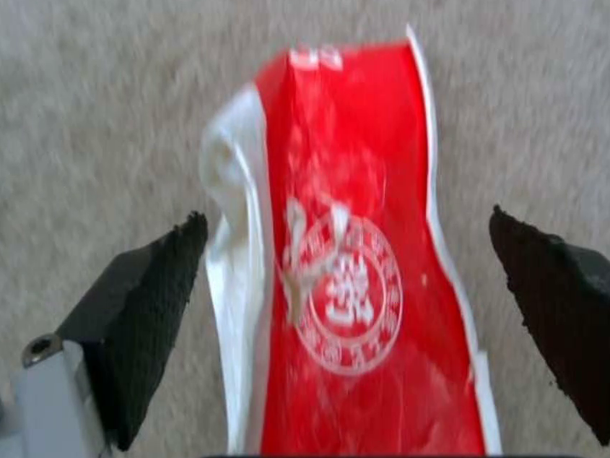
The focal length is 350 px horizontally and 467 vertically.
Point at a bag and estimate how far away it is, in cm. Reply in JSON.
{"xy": [351, 355], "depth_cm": 11.0}
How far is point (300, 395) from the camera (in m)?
0.108
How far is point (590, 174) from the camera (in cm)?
15.3
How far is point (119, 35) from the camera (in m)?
0.175
